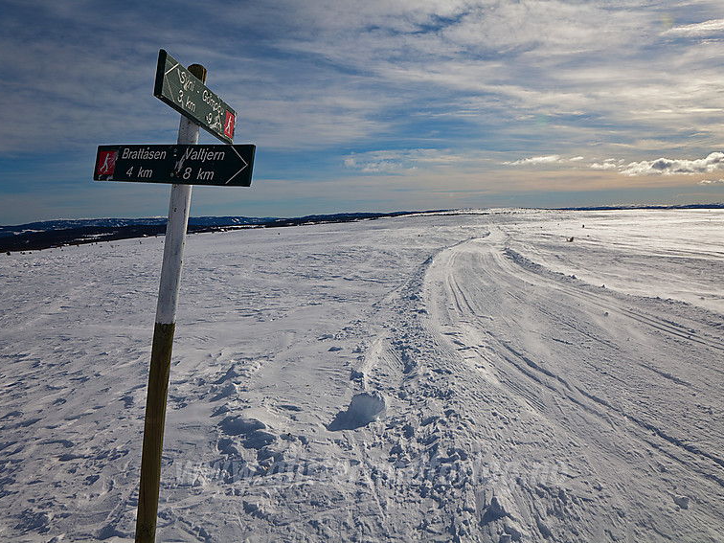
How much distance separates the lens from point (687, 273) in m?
10.6

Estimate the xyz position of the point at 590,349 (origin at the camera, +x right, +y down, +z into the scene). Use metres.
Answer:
(3.57, 1.21, 5.79)

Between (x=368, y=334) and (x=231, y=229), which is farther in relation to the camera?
(x=231, y=229)

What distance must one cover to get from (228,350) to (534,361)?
4.86 meters

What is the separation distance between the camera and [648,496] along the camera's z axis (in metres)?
2.98

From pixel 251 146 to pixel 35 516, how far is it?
11.1 feet

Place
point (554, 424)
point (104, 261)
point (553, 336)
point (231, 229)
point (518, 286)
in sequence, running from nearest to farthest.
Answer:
point (554, 424)
point (553, 336)
point (518, 286)
point (104, 261)
point (231, 229)

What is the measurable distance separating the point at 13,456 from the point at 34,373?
7.65ft

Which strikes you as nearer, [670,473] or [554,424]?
[670,473]

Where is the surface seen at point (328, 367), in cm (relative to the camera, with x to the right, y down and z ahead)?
(-49, 142, 554)

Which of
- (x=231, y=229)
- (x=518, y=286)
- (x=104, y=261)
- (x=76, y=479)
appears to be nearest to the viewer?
(x=76, y=479)

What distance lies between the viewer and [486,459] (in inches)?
134

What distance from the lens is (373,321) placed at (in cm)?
765

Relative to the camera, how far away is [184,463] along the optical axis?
3490 mm

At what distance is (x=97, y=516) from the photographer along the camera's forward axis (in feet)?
9.62

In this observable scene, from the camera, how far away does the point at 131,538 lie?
2748mm

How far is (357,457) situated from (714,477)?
3.03 metres

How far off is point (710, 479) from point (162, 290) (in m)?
4.57

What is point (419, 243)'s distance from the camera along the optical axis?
21816mm

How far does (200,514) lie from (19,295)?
447 inches

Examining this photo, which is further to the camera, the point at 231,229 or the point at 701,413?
the point at 231,229

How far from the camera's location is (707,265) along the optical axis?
1117 centimetres

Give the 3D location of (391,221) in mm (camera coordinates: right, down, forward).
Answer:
(3964, -6706, 50188)
